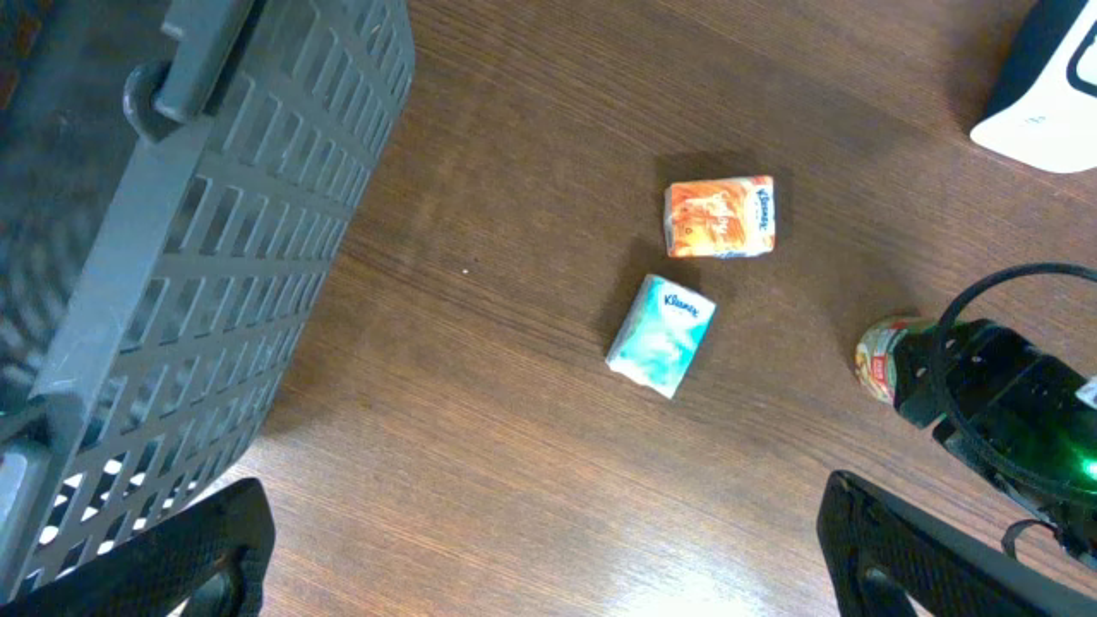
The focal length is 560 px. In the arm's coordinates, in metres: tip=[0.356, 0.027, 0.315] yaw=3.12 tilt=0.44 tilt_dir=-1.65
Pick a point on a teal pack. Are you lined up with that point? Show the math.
Teal pack: pixel (660, 335)
Spot straight below the gripper: (535, 349)
Error right in the image ≈ 0.088 m
Error up in the image ≈ 0.014 m
Image right, in the arm's axes = (cos(yaw), sin(yaw)) = (cos(3.12), sin(3.12)) = (-1.000, 0.022)
Image up, in the arm's axes = (-sin(yaw), cos(yaw)) = (-0.022, -1.000)
Move = error right * image right + error up * image up = 0.088 * (-1.000, 0.022) + 0.014 * (-0.022, -1.000) = (-0.088, -0.012) m
New position = tip + move = (0.356, 0.027) + (-0.088, -0.012) = (0.268, 0.015) m
Length of the move = sqrt((-0.088)^2 + (-0.012)^2) = 0.089 m
Lined up (within 0.02 m)? 0.089 >= 0.02, so no
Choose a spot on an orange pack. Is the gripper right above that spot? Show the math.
Orange pack: pixel (722, 211)
Spot straight below the gripper: (535, 349)
Error right in the image ≈ 0.132 m
Error up in the image ≈ 0.102 m
Image right, in the arm's axes = (cos(yaw), sin(yaw)) = (cos(3.12), sin(3.12)) = (-1.000, 0.022)
Image up, in the arm's axes = (-sin(yaw), cos(yaw)) = (-0.022, -1.000)
Move = error right * image right + error up * image up = 0.132 * (-1.000, 0.022) + 0.102 * (-0.022, -1.000) = (-0.134, -0.099) m
New position = tip + move = (0.356, 0.027) + (-0.134, -0.099) = (0.222, -0.072) m
Length of the move = sqrt((-0.134)^2 + (-0.099)^2) = 0.167 m
Lined up (within 0.02 m)? 0.167 >= 0.02, so no
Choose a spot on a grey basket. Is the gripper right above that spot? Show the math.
Grey basket: pixel (143, 369)
Spot straight below the gripper: (535, 349)
Error right in the image ≈ -0.144 m
Error up in the image ≈ 0.009 m (measured in the arm's xy plane; from this camera angle, the point appears below the landing spot)
Image right, in the arm's axes = (cos(yaw), sin(yaw)) = (cos(3.12), sin(3.12)) = (-1.000, 0.022)
Image up, in the arm's axes = (-sin(yaw), cos(yaw)) = (-0.022, -1.000)
Move = error right * image right + error up * image up = -0.144 * (-1.000, 0.022) + 0.009 * (-0.022, -1.000) = (0.144, -0.012) m
New position = tip + move = (0.356, 0.027) + (0.144, -0.012) = (0.500, 0.015) m
Length of the move = sqrt(0.144^2 + (-0.012)^2) = 0.144 m
Lined up (within 0.02 m)? 0.144 >= 0.02, so no
